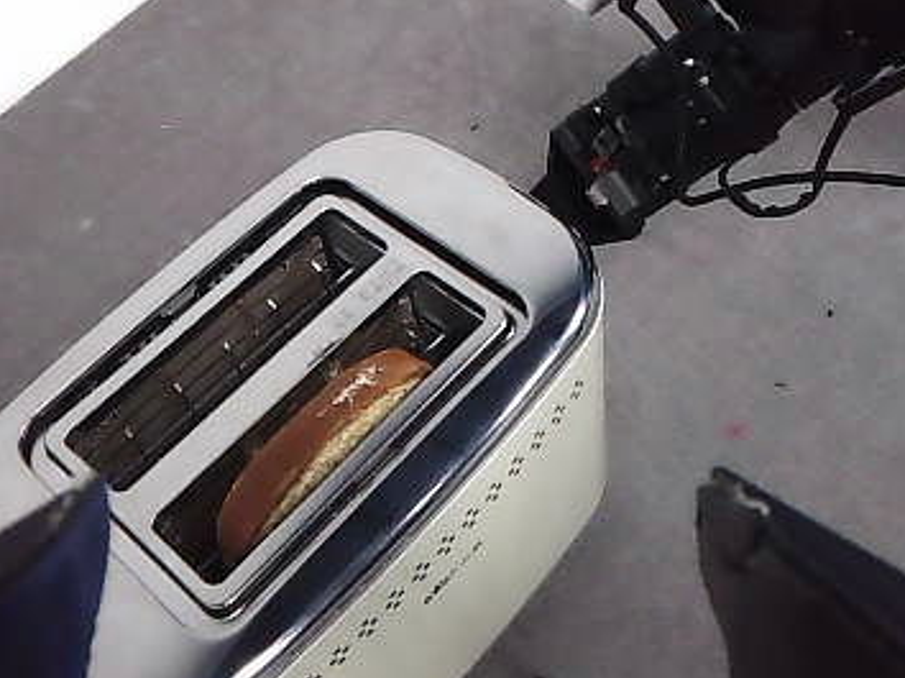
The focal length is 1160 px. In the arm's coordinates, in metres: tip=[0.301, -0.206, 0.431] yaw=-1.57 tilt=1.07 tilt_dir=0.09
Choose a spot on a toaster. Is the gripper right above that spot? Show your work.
Toaster: pixel (313, 510)
Going straight down, the gripper lands: below the picture
Error right in the picture ~ -0.071 m
Error up in the picture ~ 0.129 m
Picture right, in the arm's axes = (cos(yaw), sin(yaw)) = (cos(-1.57), sin(-1.57)) = (0.001, -1.000)
Picture up, in the arm's axes = (-sin(yaw), cos(yaw)) = (1.000, 0.001)
Move = error right * picture right + error up * picture up = -0.071 * (0.001, -1.000) + 0.129 * (1.000, 0.001) = (0.129, 0.071) m
New position = tip + move = (0.301, -0.206) + (0.129, 0.071) = (0.430, -0.135) m
Length of the move = sqrt(0.129**2 + 0.071**2) = 0.147 m
Lined up (within 0.02 m)? 0.147 >= 0.02, so no
